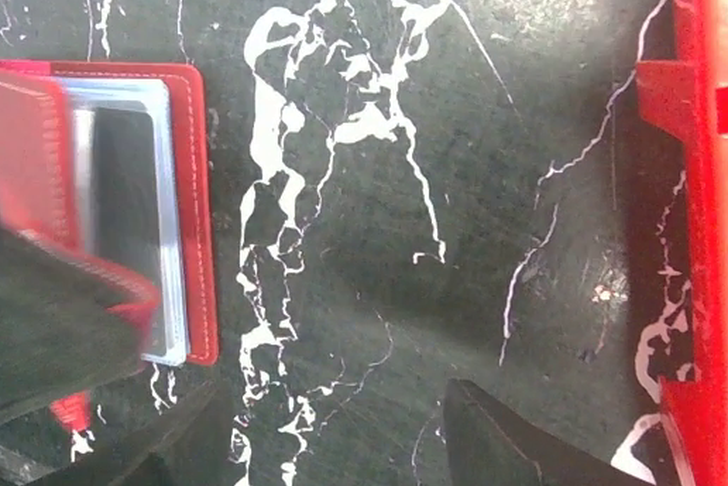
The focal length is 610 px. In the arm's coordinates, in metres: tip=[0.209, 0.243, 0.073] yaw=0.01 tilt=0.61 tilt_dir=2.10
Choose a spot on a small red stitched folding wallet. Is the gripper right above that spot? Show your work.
Small red stitched folding wallet: pixel (92, 125)
Spot straight below the gripper: (397, 311)
Error right in the image ≈ -0.097 m
Error up in the image ≈ 0.059 m
Image right, in the arm's axes = (cos(yaw), sin(yaw)) = (cos(0.01), sin(0.01)) = (1.000, 0.010)
Image up, in the arm's axes = (-sin(yaw), cos(yaw)) = (-0.010, 1.000)
Move = error right · image right + error up · image up = -0.097 · (1.000, 0.010) + 0.059 · (-0.010, 1.000) = (-0.098, 0.058) m
Goal = tip + move = (0.209, 0.243) + (-0.098, 0.058) = (0.111, 0.301) m
Distance to move = √((-0.098)² + 0.058²) = 0.114 m
Lined up (within 0.02 m)? 0.114 ≥ 0.02, so no
